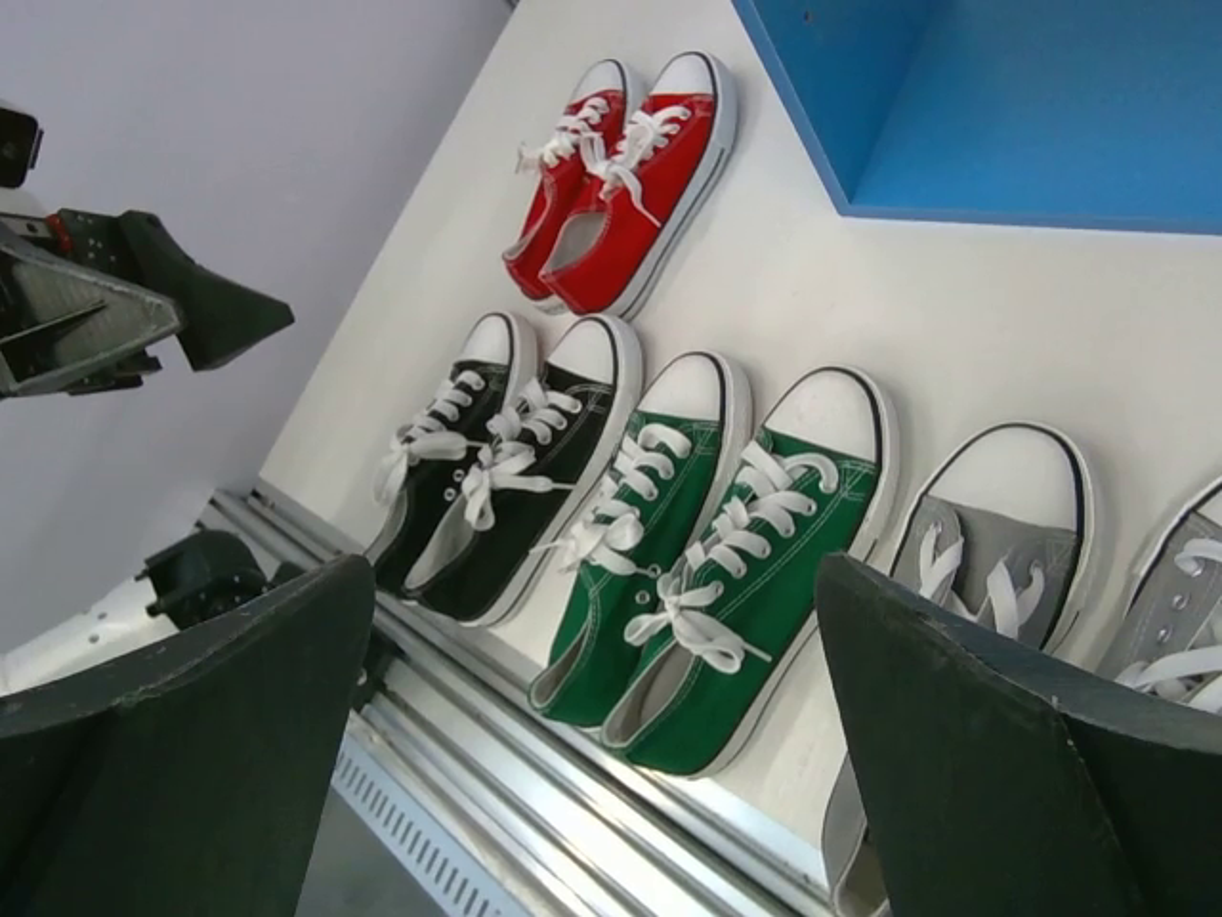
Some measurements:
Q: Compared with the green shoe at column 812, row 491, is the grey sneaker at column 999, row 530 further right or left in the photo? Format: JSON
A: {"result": "right"}
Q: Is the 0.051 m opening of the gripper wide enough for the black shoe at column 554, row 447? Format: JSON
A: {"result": false}
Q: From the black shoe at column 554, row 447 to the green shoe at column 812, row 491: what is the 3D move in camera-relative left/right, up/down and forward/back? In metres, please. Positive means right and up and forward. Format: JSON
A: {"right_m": 0.152, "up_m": -0.027, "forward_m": -0.126}
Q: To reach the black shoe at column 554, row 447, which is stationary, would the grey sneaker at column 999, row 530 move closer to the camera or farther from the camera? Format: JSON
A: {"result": "farther"}
